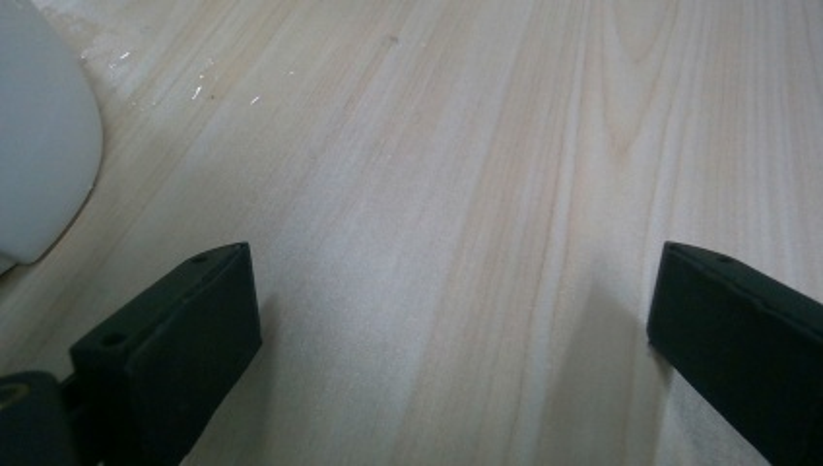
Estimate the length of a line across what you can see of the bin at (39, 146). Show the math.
Real size ≈ 5.6 cm
Opposite edges: (51, 28), (51, 245)
Apparent size = 245 - 28 = 217 px
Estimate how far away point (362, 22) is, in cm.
15.0
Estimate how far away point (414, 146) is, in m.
0.124
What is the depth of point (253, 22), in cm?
14.9
